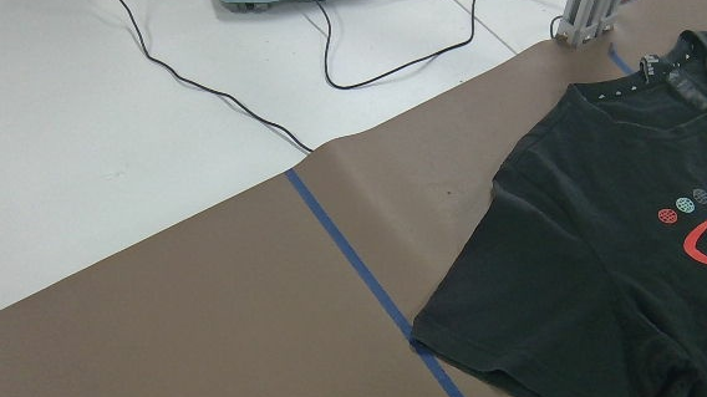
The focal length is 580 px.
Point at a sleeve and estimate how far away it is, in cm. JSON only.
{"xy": [527, 312], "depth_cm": 51.1}
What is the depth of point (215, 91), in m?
0.795
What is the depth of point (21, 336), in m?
0.504
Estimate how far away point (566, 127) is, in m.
0.614
